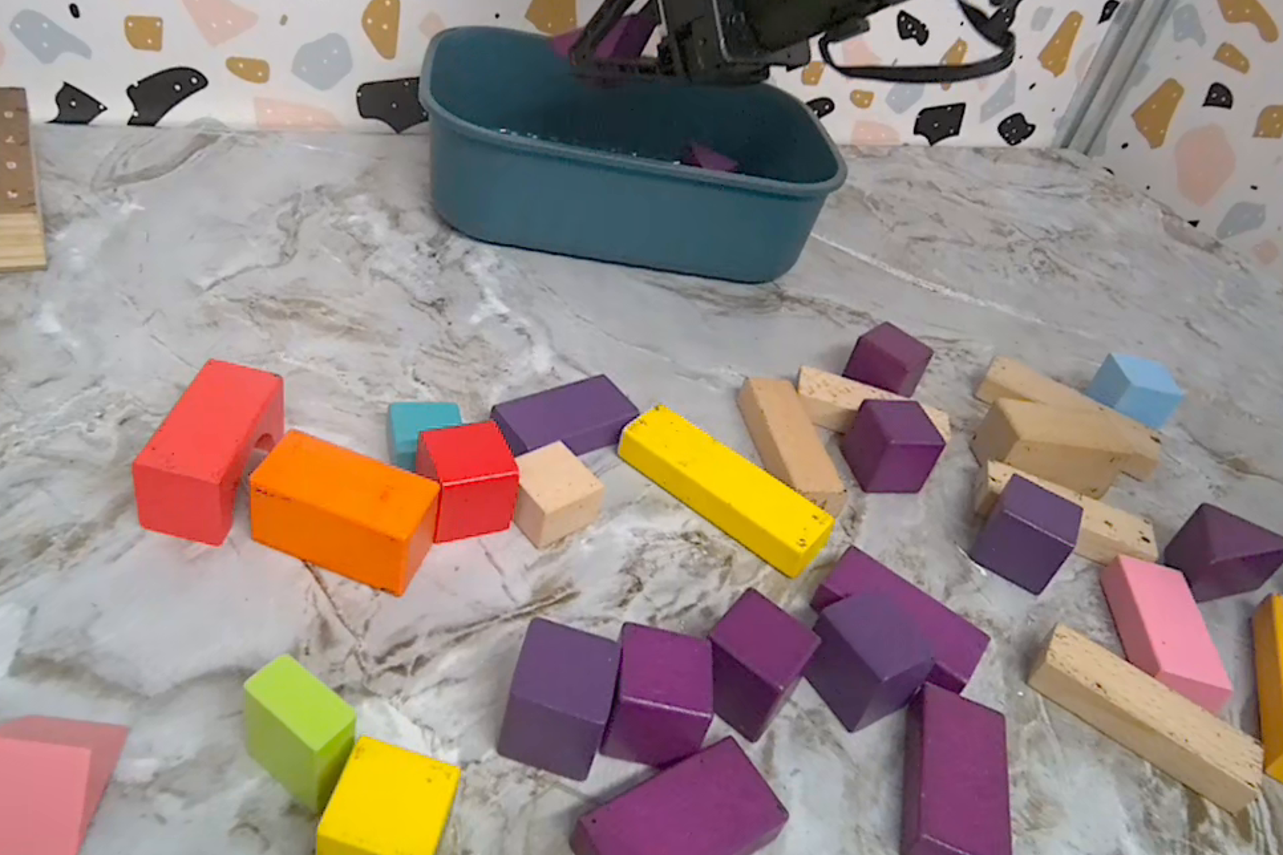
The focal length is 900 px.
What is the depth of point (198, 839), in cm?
23.4
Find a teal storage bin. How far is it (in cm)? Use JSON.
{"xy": [607, 122], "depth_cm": 55.6}
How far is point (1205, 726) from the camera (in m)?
0.318
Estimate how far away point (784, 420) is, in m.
0.401
